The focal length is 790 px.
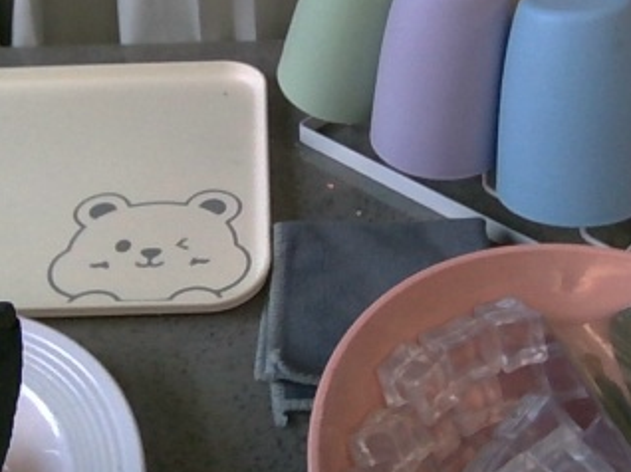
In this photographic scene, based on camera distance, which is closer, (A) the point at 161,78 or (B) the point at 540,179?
(B) the point at 540,179

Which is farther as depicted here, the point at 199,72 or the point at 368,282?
the point at 199,72

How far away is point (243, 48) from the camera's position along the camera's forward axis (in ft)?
2.214

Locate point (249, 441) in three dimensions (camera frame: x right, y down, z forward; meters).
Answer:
(-0.030, 0.092, 0.368)

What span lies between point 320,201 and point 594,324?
0.705 feet

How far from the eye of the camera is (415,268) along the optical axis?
1.430ft

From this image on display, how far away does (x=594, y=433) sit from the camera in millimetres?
302

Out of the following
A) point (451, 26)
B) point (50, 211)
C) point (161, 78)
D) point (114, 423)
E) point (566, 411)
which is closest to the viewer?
point (566, 411)

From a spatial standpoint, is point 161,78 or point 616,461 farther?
point 161,78

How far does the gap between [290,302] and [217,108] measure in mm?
228

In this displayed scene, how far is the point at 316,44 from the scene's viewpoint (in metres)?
0.458

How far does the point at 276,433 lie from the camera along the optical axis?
0.371 m

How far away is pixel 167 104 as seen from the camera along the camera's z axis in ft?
1.957

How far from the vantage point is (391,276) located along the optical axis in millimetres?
431

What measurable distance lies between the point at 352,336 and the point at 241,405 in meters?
0.113

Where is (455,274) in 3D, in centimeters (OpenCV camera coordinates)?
(5.5, 1.5, 31.7)

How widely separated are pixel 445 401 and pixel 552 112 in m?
0.150

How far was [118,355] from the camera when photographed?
40.6cm

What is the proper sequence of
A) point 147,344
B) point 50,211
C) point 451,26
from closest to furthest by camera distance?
point 451,26 < point 147,344 < point 50,211

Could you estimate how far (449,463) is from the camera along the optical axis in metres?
0.303

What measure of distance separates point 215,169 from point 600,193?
252mm

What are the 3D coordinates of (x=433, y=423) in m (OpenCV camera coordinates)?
(0.044, 0.070, 0.307)

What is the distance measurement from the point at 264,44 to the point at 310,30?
0.230 meters
